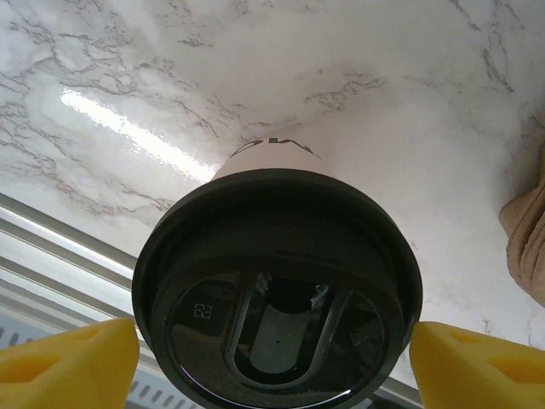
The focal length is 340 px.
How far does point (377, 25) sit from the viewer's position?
16.8 centimetres

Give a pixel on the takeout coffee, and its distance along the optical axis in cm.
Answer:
(277,256), 7.5 cm

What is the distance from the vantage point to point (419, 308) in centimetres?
10.1

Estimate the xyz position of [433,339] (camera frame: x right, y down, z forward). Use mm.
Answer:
(39, 32, 81)

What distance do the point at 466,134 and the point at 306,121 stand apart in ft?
0.30

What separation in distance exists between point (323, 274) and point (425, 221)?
0.530ft

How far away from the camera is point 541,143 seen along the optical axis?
0.631 feet

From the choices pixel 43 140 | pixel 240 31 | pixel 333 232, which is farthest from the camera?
pixel 43 140

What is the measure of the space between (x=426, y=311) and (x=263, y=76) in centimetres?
19.9

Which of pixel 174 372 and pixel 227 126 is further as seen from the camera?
pixel 227 126

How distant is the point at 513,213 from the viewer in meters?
0.20

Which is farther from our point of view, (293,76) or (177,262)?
(293,76)

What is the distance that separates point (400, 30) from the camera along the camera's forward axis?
6.63 inches

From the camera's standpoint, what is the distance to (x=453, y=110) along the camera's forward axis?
0.18 metres

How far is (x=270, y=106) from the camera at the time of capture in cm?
18.4

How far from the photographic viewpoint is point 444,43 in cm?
17.1

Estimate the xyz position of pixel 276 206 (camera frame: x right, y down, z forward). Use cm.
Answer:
(0.1, 0.0, 8.7)

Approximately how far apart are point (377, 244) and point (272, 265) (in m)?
0.03
